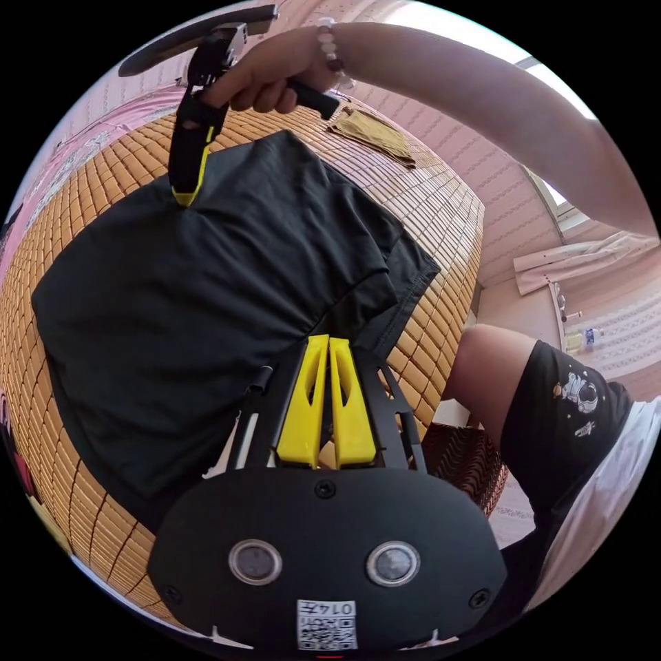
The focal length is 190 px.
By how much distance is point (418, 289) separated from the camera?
0.734 feet

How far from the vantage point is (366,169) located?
0.863 ft

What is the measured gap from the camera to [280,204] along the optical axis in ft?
0.572

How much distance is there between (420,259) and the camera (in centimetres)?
24.0

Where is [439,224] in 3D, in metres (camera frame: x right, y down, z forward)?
(0.209, -0.222, 0.312)

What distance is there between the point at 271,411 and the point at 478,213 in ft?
2.759

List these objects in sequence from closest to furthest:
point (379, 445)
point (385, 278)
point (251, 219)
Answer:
1. point (379, 445)
2. point (251, 219)
3. point (385, 278)

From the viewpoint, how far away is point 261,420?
2.71 inches

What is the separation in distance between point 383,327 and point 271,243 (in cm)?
13.4

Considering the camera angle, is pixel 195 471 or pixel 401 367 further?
pixel 401 367

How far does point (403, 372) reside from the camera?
0.188 meters

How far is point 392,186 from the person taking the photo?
277 mm

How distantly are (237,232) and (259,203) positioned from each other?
0.047 metres

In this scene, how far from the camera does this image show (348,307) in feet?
0.580

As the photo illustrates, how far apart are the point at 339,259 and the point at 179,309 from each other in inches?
5.94

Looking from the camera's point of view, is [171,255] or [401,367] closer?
[171,255]

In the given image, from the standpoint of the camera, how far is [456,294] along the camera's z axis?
0.888 ft

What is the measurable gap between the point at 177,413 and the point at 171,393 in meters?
0.015

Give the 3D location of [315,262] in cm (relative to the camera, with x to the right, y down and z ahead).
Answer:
(-1.8, -7.0, 17.4)

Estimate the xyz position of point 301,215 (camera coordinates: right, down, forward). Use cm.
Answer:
(-3.4, -12.8, 18.0)

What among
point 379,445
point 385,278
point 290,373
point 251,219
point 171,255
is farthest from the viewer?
point 385,278

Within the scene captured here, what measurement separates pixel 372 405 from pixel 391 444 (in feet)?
0.061

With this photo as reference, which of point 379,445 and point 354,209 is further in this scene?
point 354,209
